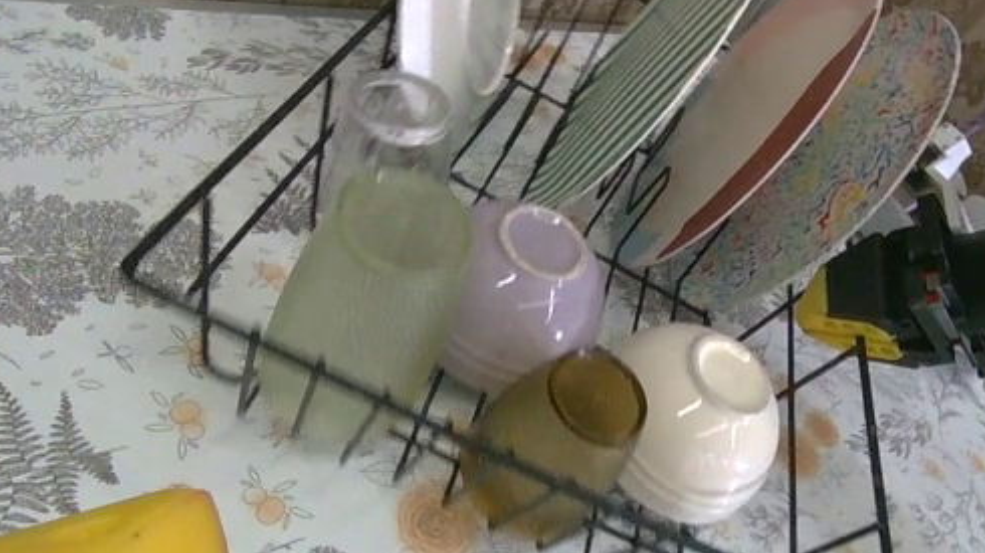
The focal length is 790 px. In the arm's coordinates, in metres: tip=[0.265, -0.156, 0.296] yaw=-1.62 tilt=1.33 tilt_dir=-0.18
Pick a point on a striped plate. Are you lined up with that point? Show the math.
Striped plate: pixel (658, 59)
Spot straight below the gripper: below the picture
Error right in the picture ~ 0.089 m
Error up in the picture ~ 0.349 m
Picture right, in the arm's axes = (cos(yaw), sin(yaw)) = (cos(-1.62), sin(-1.62)) = (-0.049, -0.999)
Picture up, in the arm's axes = (-sin(yaw), cos(yaw)) = (0.999, -0.049)
Move = error right * picture right + error up * picture up = 0.089 * (-0.049, -0.999) + 0.349 * (0.999, -0.049) = (0.344, -0.106) m
New position = tip + move = (0.265, -0.156) + (0.344, -0.106) = (0.609, -0.262) m
Length of the move = sqrt(0.344**2 + (-0.106)**2) = 0.360 m
Lined up (within 0.02 m)? 0.360 >= 0.02, so no
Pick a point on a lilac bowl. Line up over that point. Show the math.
Lilac bowl: pixel (533, 300)
Spot straight below the gripper: below the picture
Error right in the picture ~ 0.057 m
Error up in the picture ~ 0.224 m
Picture right, in the arm's axes = (cos(yaw), sin(yaw)) = (cos(-1.62), sin(-1.62)) = (-0.049, -0.999)
Picture up, in the arm's axes = (-sin(yaw), cos(yaw)) = (0.999, -0.049)
Move = error right * picture right + error up * picture up = 0.057 * (-0.049, -0.999) + 0.224 * (0.999, -0.049) = (0.221, -0.068) m
New position = tip + move = (0.265, -0.156) + (0.221, -0.068) = (0.486, -0.224) m
Length of the move = sqrt(0.221**2 + (-0.068)**2) = 0.231 m
Lined up to begin with (within 0.02 m)? 0.231 >= 0.02, so no
